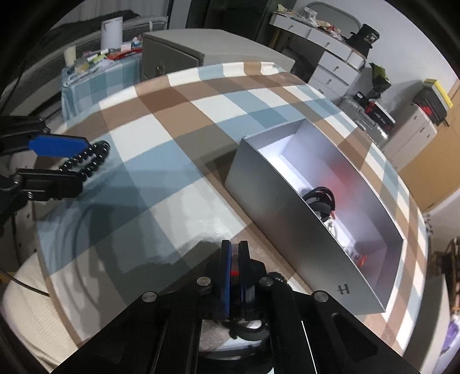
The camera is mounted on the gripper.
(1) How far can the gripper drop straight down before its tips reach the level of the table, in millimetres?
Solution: 18 mm
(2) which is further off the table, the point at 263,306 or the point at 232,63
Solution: the point at 263,306
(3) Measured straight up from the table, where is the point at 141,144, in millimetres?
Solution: 0 mm
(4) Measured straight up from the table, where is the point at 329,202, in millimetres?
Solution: 45 mm
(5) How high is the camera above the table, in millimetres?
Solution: 144 mm
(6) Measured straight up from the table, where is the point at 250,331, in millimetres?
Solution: 29 mm
